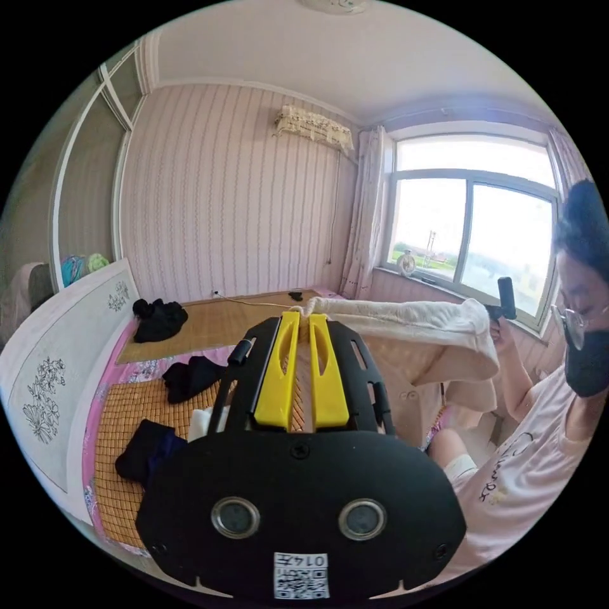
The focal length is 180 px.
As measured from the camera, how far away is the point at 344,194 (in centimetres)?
197.6

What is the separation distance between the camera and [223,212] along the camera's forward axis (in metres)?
1.47

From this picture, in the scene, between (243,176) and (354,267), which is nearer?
(243,176)

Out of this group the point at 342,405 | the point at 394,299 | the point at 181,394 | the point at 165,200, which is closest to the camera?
the point at 342,405

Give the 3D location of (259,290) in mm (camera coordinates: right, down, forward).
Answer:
(-541, -226, 1984)

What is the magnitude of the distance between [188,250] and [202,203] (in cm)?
47.3

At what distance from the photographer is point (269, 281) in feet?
6.57

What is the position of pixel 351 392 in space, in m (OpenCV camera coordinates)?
(0.018, 0.035, 0.069)

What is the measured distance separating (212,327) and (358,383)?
1.39 meters

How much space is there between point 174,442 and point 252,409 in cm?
72.7

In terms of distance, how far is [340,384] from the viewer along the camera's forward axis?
0.238 ft

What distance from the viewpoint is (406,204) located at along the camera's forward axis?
1.75m

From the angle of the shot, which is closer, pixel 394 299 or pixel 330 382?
pixel 330 382

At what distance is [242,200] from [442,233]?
2113 millimetres

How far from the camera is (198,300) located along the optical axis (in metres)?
1.67

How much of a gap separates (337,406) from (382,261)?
7.992ft

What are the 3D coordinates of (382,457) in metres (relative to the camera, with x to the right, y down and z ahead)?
(0.024, 0.047, 0.042)

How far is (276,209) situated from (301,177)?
47.3 centimetres

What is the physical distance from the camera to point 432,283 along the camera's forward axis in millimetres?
1688

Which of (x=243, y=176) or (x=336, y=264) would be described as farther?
(x=336, y=264)

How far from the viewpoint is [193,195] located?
1260mm

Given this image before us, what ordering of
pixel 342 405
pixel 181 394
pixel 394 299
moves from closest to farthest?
pixel 342 405
pixel 181 394
pixel 394 299

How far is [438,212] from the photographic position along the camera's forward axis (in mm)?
1456
